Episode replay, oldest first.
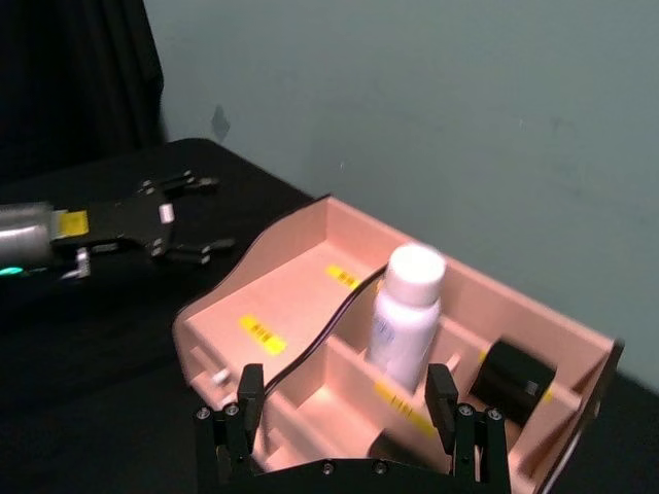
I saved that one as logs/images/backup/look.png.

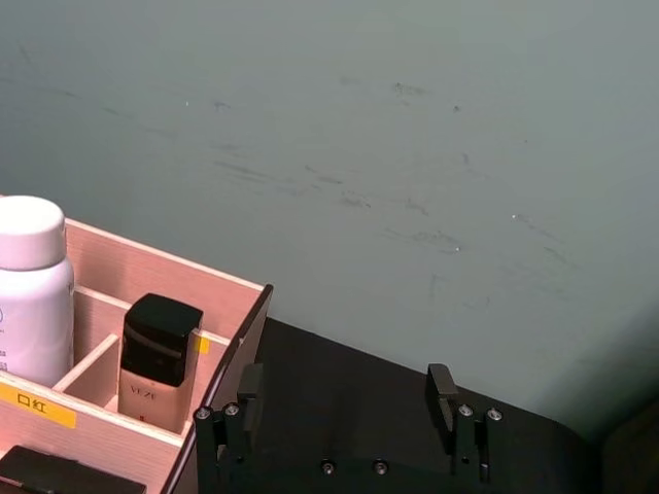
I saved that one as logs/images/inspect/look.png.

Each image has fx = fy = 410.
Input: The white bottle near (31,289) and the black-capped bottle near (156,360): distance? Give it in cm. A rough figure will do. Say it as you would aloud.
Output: Seven centimetres
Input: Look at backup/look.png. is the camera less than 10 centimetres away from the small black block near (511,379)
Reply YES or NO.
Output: NO
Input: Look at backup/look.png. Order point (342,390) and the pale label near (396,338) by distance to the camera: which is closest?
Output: The pale label near (396,338)
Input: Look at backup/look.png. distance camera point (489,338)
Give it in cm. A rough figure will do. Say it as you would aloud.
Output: Thirty-four centimetres
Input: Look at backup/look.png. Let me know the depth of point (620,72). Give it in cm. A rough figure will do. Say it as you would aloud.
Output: Thirty-three centimetres
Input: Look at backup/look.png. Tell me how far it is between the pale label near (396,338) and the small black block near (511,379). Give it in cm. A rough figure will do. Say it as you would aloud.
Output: Seven centimetres
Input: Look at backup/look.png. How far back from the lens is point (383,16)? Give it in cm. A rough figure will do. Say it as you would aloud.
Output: Forty-seven centimetres
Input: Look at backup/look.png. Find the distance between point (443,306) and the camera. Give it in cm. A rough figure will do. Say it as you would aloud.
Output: Thirty-six centimetres
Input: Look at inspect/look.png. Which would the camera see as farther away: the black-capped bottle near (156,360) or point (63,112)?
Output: Point (63,112)
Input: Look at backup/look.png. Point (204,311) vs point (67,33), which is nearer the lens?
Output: Point (204,311)
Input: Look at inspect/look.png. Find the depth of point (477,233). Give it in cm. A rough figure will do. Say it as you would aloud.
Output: Forty-one centimetres
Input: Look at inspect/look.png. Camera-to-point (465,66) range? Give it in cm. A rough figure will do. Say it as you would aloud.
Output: Thirty-five centimetres
